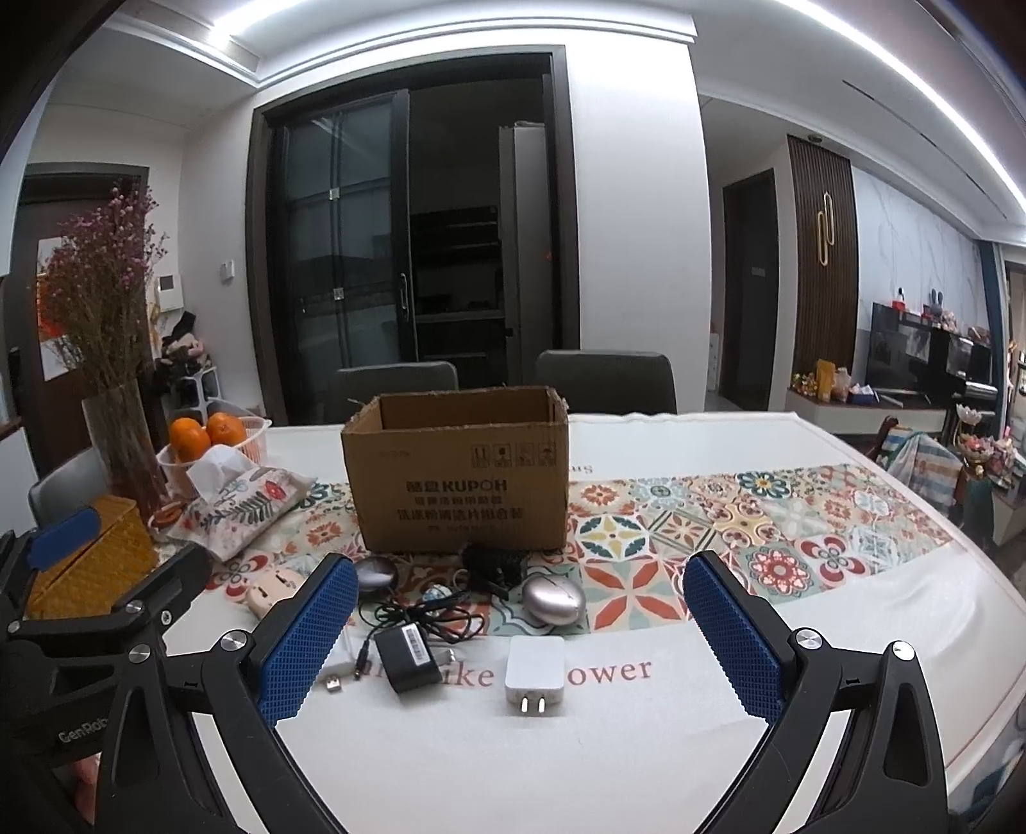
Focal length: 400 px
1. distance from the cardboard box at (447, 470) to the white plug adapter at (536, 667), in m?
~0.203 m
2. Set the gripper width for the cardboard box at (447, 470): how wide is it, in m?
~0.223 m
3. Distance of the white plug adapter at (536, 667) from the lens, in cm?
~26.1 cm
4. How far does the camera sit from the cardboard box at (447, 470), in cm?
~38.3 cm
